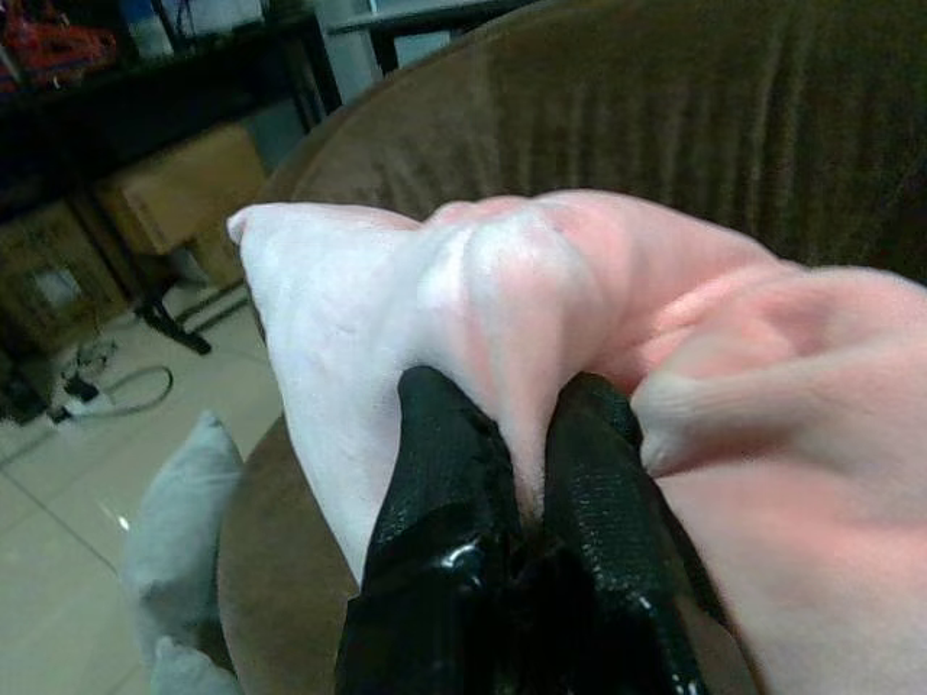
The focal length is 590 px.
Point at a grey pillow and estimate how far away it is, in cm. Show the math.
Location: (171, 543)
Endpoints: (129, 531), (216, 546)
Apparent size = √((216 − 129)² + (546 − 531)²) = 88 px
Real size ≈ 9.6 cm
Distance from the camera = focal length × real size / apparent size = 590 × 9.6 / 88 = 64.4 cm
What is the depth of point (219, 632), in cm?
59.0
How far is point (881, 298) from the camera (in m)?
0.08
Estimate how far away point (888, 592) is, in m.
0.06
